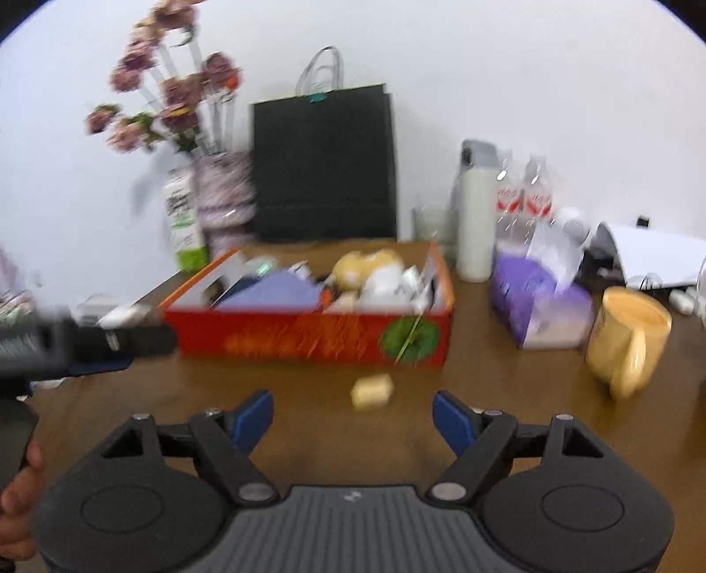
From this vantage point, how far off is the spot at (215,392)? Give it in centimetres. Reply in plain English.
30.9 centimetres.

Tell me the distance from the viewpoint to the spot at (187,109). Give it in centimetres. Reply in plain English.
40.2 centimetres.

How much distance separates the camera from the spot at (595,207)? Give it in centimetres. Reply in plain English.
About 51.6 centimetres.

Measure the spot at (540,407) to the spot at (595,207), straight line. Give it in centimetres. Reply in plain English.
Roughly 51.2 centimetres in a straight line.

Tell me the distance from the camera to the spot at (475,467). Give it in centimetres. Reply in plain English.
It's 6.4 centimetres away.

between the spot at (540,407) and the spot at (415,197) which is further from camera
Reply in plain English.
The spot at (415,197) is deeper.

